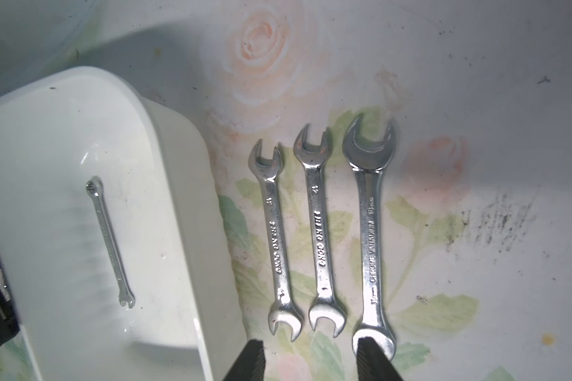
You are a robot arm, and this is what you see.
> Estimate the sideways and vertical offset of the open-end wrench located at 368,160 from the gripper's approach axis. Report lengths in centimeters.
4.5 cm to the right / 4.1 cm up
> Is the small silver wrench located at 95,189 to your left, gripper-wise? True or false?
True
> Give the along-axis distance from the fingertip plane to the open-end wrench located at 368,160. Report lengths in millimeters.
104 mm
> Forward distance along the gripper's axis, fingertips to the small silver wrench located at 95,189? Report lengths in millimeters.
150 mm
